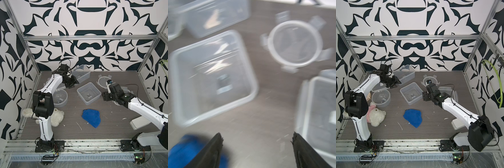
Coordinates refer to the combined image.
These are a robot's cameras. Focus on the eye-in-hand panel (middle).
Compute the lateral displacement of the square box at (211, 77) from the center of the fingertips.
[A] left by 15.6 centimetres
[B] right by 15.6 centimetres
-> A
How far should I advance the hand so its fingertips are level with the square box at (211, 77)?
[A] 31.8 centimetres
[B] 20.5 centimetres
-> B
